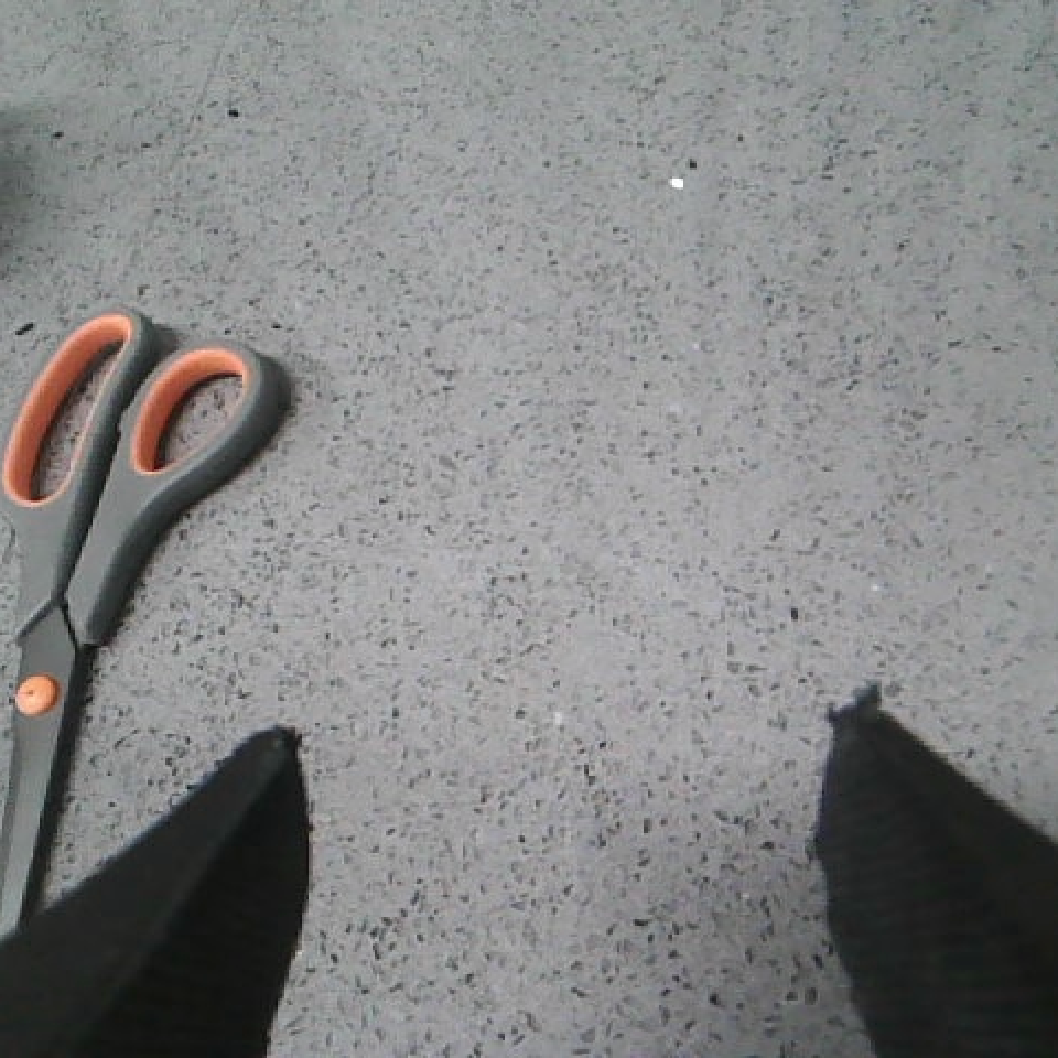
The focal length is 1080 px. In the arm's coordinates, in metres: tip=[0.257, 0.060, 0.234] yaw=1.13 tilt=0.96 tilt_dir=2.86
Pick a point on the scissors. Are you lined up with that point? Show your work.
Scissors: at (87, 576)
Spot straight below the gripper: (711, 987)
Offset right in the image ≈ -0.150 m
Offset up in the image ≈ 0.107 m
Image right, in the arm's axes = (cos(yaw), sin(yaw)) = (cos(1.13), sin(1.13)) = (0.427, 0.904)
Image up, in the arm's axes = (-sin(yaw), cos(yaw)) = (-0.904, 0.427)
Move = offset right × image right + offset up × image up = -0.150 × (0.427, 0.904) + 0.107 × (-0.904, 0.427) = (-0.161, -0.090) m
Target = tip + move = (0.257, 0.060) + (-0.161, -0.090) = (0.096, -0.030) m
Length of the move = √((-0.161)² + (-0.090)²) = 0.184 m
Lined up (within 0.02 m)? 0.184 ≥ 0.02, so no
